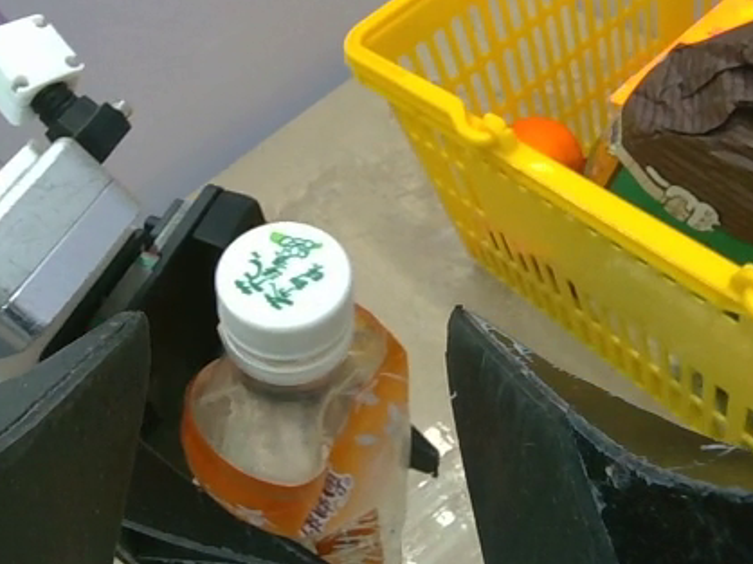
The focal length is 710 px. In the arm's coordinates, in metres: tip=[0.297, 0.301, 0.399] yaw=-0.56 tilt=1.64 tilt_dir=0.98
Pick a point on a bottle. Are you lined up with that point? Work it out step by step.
Bottle: at (296, 422)
Spot straight below the gripper: (294, 325)
Error right in the picture ≈ -0.011 m
Error up in the picture ≈ -0.003 m
Picture right, in the arm's axes = (cos(yaw), sin(yaw)) = (cos(-0.56), sin(-0.56)) = (0.847, -0.531)
Picture up, in the arm's axes = (-sin(yaw), cos(yaw)) = (0.531, 0.847)
Move = error right × picture right + error up × picture up = -0.011 × (0.847, -0.531) + (-0.003) × (0.531, 0.847) = (-0.011, 0.003) m
Target = tip + move = (0.297, 0.301) + (-0.011, 0.003) = (0.286, 0.304) m
Length of the move = √((-0.011)² + 0.003²) = 0.011 m
Lined up (within 0.02 m)? 0.011 < 0.02, so yes
